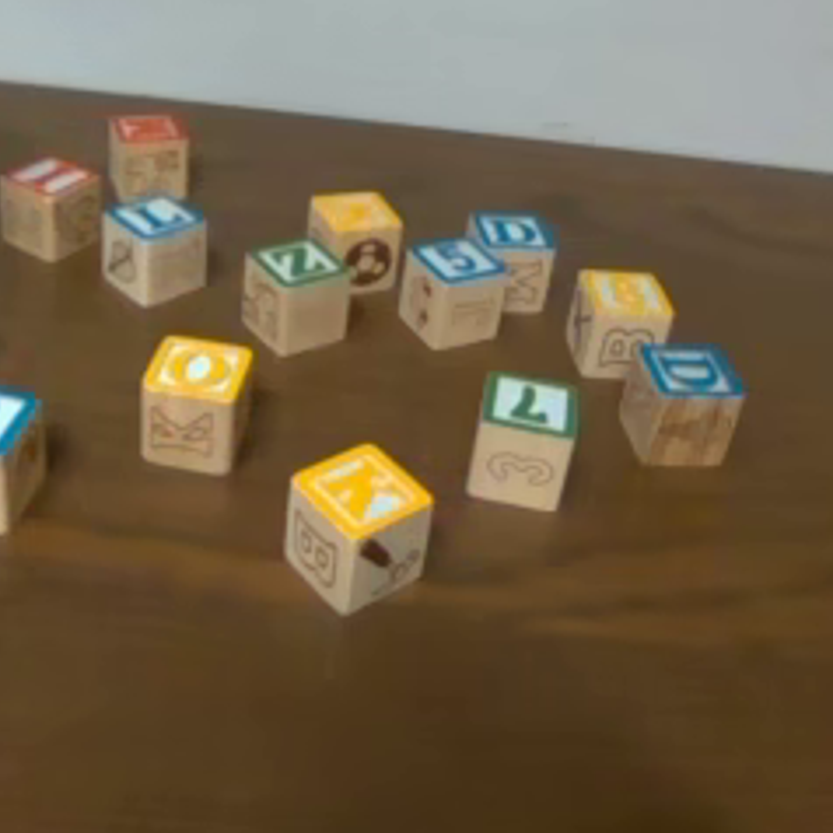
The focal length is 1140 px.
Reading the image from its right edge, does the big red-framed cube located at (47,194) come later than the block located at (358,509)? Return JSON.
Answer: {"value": "yes"}
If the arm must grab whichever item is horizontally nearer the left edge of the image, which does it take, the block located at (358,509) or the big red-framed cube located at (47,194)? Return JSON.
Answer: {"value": "the big red-framed cube"}
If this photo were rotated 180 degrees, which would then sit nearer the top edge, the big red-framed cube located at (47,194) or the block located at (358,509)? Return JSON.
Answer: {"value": "the block"}
